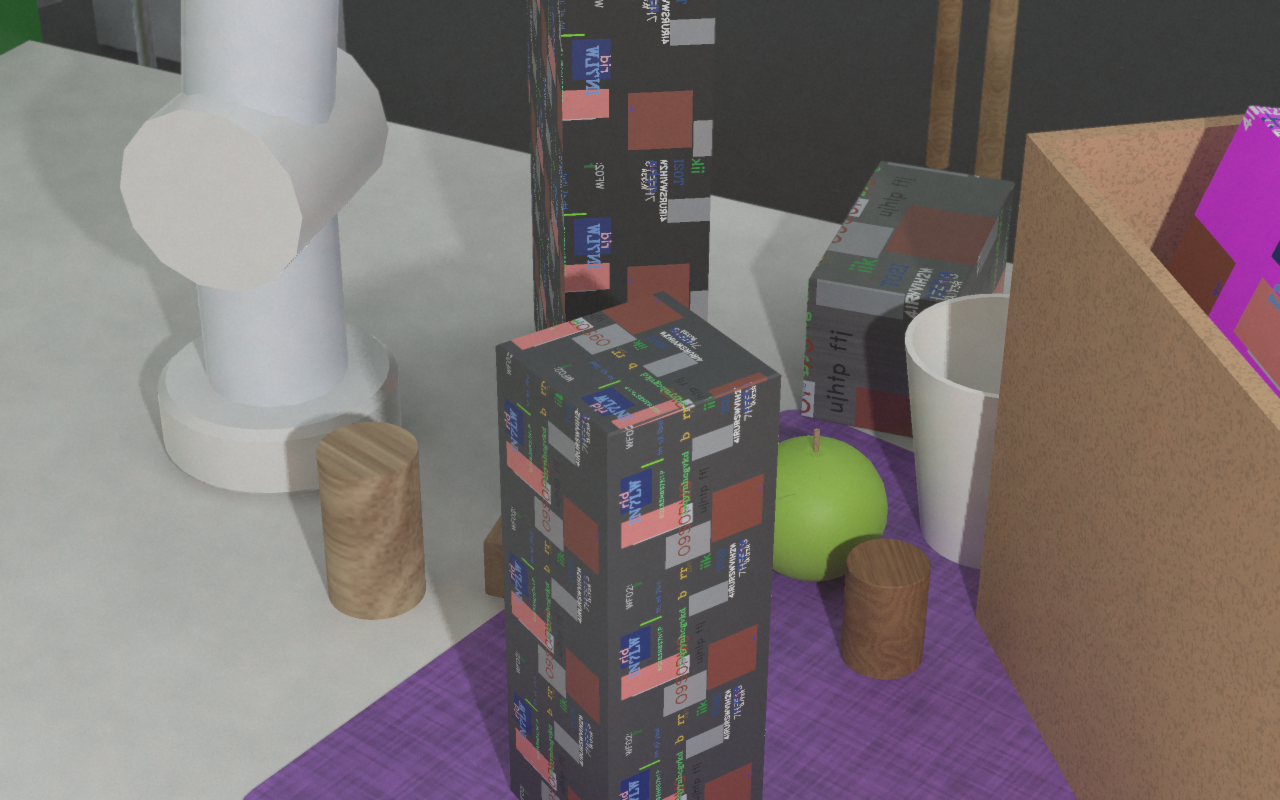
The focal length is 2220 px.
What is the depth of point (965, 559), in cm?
94.9
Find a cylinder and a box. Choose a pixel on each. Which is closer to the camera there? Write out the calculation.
Cylinder: at (372, 519), depth ~ 89.3 cm
Box: at (892, 279), depth ~ 101.1 cm
Compare the depths: 89.3 < 101.1
Closer: cylinder
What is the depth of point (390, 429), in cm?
91.2
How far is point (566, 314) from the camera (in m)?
0.909
